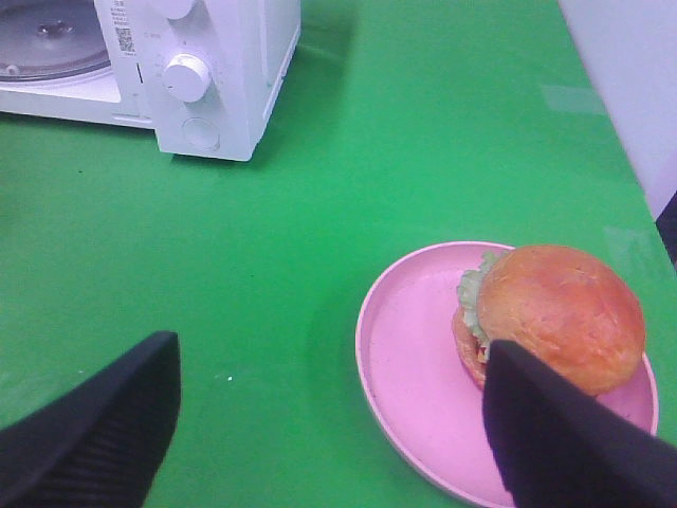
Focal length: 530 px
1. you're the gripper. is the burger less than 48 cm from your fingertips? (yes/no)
yes
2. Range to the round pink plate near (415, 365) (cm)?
The round pink plate sits about 38.3 cm away.
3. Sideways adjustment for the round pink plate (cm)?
Probably 6.0 cm right.
